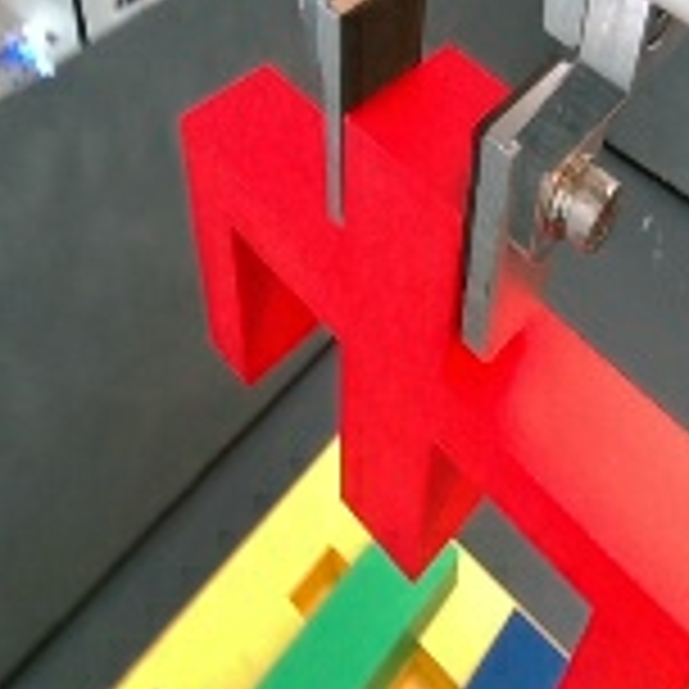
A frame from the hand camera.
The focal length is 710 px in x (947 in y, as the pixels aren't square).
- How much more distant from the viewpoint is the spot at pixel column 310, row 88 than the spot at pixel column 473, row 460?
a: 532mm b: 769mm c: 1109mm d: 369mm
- d: 369mm
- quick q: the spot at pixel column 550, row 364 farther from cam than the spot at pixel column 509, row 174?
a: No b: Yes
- b: Yes
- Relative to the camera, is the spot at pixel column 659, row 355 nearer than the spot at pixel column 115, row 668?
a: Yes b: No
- b: No
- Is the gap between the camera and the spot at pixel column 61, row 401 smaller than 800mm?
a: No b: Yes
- b: Yes
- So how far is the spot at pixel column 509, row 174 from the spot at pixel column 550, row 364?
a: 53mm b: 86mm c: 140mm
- a: 53mm
